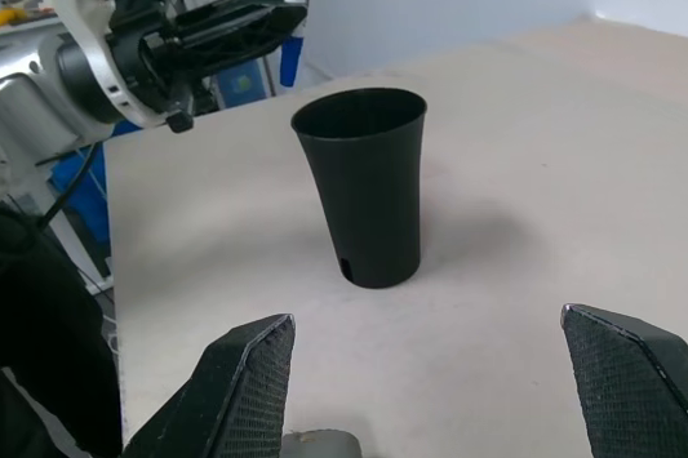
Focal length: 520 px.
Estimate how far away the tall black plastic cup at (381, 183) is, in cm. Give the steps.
Actual span ≈ 12.4 cm
Edges: (350, 91), (413, 273)
Span in pixels = sqrt((413 - 350)^2 + (273 - 91)^2) = 193 px
Depth = focal length * actual span / span in pixels = 520 * 12.4 / 193 = 33.4 cm
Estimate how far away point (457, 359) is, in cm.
29.3
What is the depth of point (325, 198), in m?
0.32
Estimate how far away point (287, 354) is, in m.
0.10
